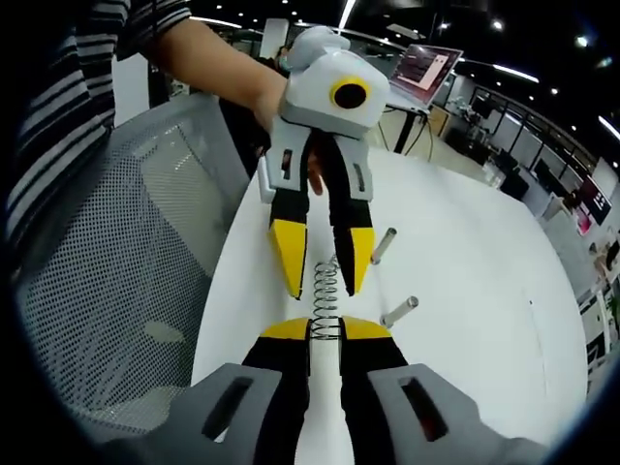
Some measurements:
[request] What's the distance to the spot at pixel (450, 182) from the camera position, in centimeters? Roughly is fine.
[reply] 51
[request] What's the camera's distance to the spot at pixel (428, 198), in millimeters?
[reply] 408
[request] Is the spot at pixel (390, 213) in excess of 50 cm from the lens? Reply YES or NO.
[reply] NO
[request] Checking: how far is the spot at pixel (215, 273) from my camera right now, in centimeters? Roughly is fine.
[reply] 21
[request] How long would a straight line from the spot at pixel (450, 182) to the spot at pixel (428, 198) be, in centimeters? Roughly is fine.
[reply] 19
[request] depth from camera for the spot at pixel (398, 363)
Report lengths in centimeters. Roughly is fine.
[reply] 6
